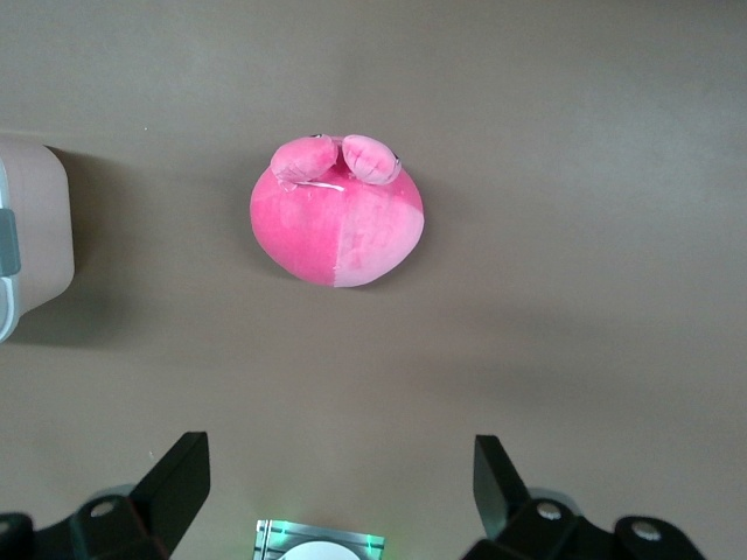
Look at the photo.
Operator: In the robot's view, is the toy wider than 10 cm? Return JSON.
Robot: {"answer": true}
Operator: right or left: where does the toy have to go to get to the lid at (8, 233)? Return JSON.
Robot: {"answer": "left"}
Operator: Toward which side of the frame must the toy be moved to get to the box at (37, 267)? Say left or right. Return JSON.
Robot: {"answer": "left"}
